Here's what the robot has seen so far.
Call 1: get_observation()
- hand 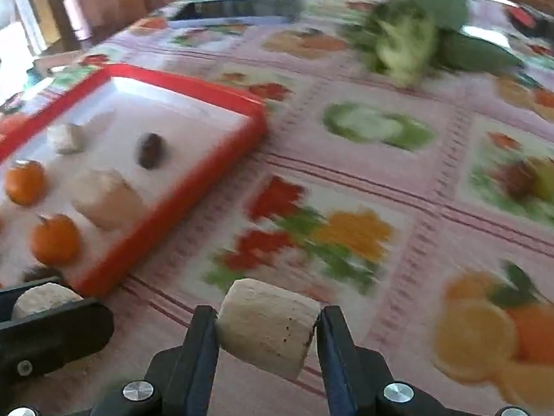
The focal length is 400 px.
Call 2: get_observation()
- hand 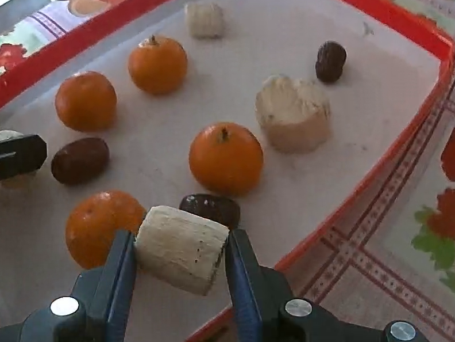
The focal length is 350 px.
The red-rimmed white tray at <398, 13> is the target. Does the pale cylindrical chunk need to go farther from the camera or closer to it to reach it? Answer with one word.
farther
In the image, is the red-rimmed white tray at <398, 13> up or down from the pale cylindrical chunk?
up
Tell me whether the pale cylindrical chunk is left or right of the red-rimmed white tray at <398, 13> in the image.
left
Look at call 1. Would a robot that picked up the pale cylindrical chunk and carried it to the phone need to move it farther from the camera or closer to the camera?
farther
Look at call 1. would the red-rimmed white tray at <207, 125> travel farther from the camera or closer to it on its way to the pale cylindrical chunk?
closer
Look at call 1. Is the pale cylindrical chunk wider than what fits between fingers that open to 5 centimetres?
no
